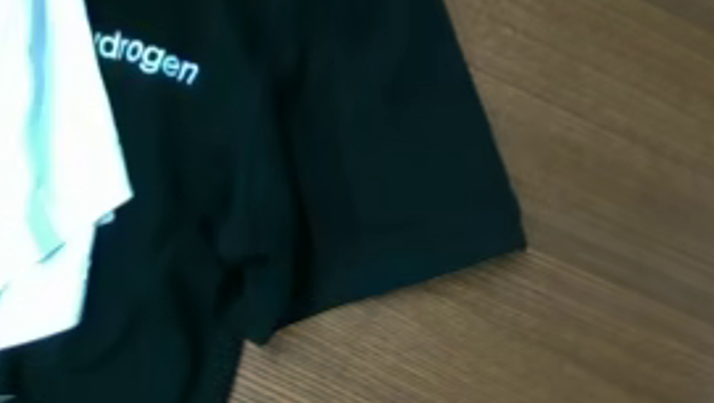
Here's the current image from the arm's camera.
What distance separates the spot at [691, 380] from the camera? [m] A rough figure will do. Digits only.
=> 0.39
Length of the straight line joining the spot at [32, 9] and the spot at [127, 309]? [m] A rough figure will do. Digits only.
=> 0.12
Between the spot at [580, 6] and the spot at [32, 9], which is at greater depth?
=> spot at [580, 6]
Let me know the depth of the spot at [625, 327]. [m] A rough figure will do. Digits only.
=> 0.38
